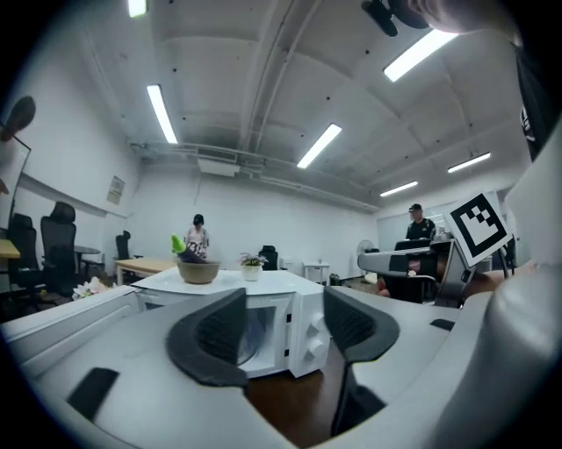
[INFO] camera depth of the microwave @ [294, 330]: 0.3 m
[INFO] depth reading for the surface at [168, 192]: 2.8 m
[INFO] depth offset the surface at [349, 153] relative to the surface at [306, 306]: 3.1 m
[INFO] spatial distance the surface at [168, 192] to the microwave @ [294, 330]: 4.1 m
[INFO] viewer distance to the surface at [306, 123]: 2.5 m
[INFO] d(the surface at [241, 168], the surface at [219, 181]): 0.8 m
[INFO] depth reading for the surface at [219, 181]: 3.4 m
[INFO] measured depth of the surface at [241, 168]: 3.1 m
